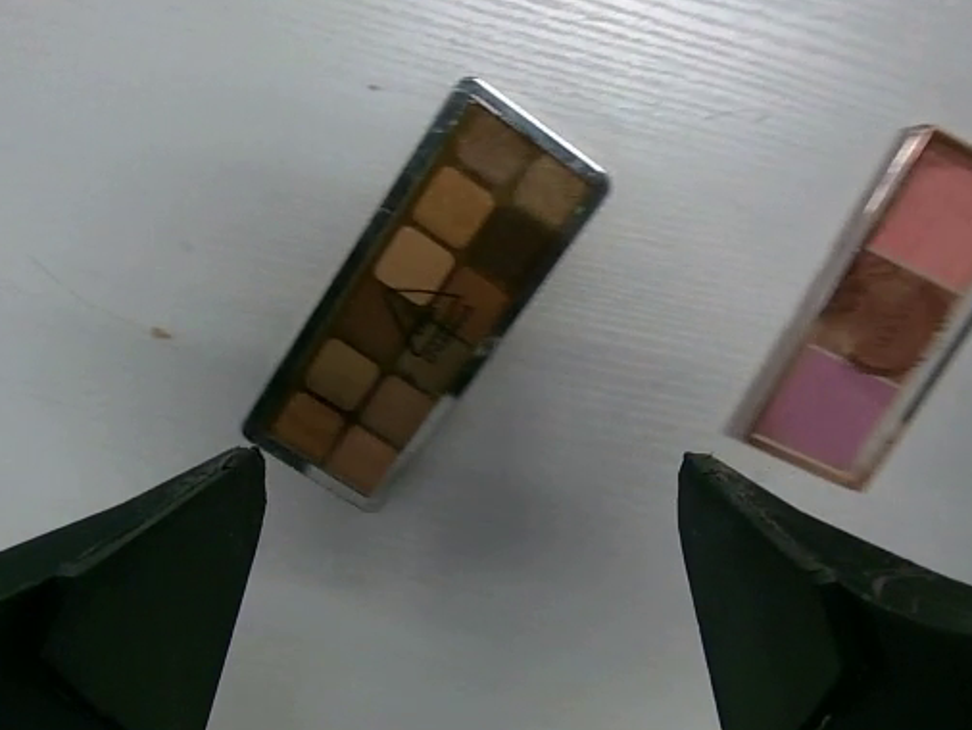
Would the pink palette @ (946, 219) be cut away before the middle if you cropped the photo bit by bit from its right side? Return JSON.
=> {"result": "yes"}
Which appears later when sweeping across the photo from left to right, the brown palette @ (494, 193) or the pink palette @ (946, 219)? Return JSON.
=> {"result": "the pink palette"}
